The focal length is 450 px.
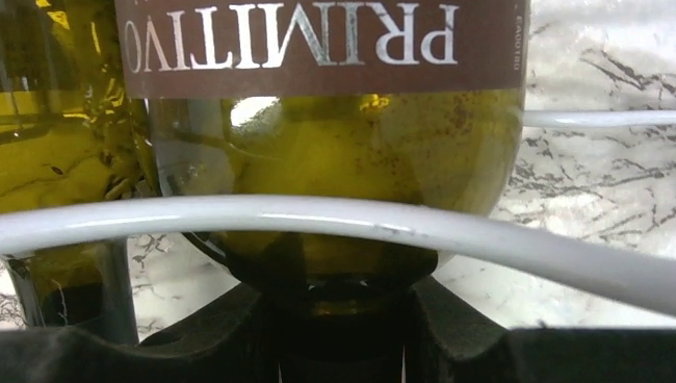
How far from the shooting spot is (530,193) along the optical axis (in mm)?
143

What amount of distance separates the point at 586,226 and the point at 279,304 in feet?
0.344

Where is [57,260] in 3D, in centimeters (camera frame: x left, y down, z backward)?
(7.3, 1.8, -12.2)

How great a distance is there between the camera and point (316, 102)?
0.071 m

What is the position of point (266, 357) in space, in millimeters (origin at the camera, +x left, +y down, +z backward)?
(14, 34, -93)

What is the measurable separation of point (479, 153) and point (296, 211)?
0.035m

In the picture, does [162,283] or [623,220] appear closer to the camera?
[623,220]

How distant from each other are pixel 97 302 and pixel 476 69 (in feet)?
0.374

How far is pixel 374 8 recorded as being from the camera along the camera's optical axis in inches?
2.65

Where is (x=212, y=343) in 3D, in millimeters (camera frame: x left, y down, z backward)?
(19, 23, -70)

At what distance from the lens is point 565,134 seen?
13.6 centimetres

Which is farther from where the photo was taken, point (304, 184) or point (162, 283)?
point (162, 283)

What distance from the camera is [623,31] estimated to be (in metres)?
0.125

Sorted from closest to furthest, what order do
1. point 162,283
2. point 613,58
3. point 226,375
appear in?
point 226,375 → point 613,58 → point 162,283

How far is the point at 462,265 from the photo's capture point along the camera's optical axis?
15.5 centimetres

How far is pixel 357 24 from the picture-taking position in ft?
0.222

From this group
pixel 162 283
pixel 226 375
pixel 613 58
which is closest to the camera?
pixel 226 375

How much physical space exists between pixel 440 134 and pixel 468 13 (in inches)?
0.80

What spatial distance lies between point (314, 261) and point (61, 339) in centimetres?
4.9

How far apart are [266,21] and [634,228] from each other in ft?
0.434

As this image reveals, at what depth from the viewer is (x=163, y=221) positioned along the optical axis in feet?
0.237

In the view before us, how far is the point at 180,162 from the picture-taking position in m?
0.082
